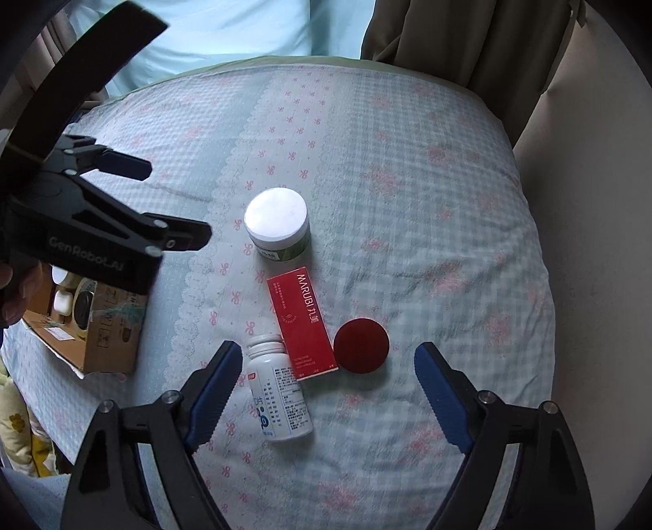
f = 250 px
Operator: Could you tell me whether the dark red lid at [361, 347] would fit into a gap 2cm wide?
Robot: Nope
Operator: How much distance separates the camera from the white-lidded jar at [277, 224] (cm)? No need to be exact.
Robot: 24cm
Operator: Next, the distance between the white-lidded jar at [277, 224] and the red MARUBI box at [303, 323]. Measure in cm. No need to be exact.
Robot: 10cm
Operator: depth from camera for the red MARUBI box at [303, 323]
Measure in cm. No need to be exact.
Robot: 23cm
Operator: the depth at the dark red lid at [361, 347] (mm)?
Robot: 223mm
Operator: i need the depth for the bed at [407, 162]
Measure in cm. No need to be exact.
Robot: 33cm
